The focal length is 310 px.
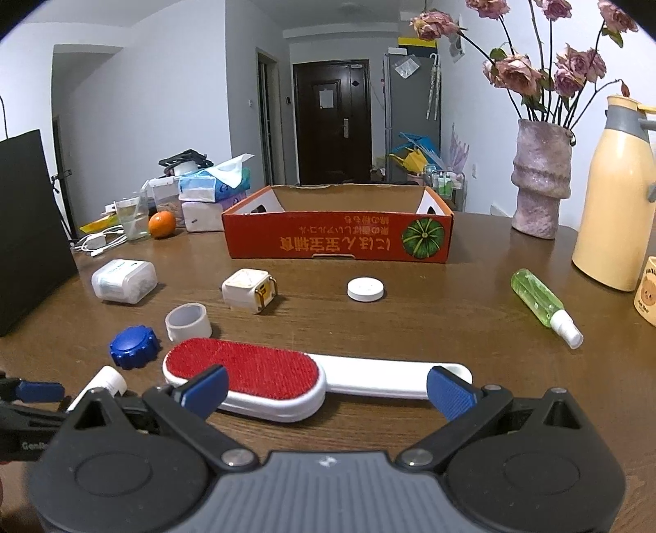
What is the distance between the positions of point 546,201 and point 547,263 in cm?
16.4

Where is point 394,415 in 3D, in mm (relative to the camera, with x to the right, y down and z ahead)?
(46, 83, 199)

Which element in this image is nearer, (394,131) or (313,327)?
(313,327)

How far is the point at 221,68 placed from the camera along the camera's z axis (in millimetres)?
2102

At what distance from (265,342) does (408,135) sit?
8.774 ft

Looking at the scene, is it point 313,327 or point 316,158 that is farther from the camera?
point 316,158

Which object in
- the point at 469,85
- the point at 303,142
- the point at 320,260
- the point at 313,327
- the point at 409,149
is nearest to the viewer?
the point at 313,327

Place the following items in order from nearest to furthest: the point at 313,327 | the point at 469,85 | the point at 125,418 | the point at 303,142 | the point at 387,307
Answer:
the point at 125,418
the point at 313,327
the point at 387,307
the point at 469,85
the point at 303,142

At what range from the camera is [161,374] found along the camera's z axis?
23.7cm

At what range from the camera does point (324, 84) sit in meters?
3.850

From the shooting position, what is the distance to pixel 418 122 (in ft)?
8.428

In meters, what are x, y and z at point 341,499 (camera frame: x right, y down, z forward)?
(0.002, 0.035, 0.045)

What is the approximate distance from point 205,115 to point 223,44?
2.436 ft

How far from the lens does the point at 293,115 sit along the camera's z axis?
4.159 meters

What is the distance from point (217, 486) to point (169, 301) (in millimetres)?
354

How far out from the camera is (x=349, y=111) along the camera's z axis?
404.8 cm

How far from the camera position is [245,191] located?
2.101ft

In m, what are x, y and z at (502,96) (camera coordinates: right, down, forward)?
(0.847, -0.977, 1.073)

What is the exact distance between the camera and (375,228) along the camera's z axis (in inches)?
15.49

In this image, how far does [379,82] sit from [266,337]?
4.797m

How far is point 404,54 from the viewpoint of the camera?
220.1 centimetres

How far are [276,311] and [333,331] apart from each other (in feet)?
0.229

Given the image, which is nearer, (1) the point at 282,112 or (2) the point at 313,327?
(2) the point at 313,327
